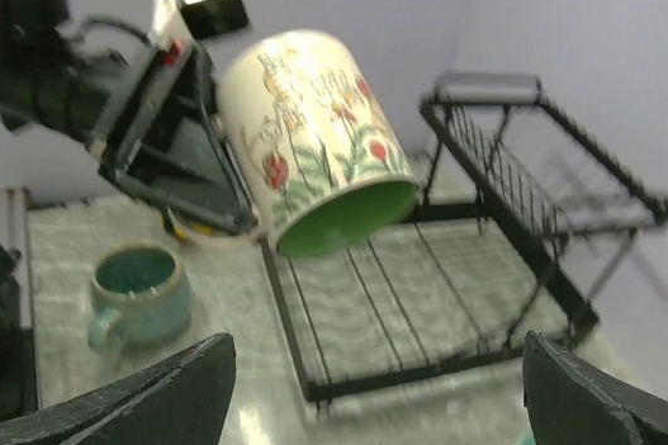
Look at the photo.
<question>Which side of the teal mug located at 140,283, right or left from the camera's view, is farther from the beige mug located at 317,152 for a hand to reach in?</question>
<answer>Left</answer>
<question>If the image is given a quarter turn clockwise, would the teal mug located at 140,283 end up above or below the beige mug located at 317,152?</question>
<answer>Above</answer>
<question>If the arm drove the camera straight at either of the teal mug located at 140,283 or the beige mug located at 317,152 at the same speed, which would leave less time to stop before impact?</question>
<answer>The beige mug</answer>
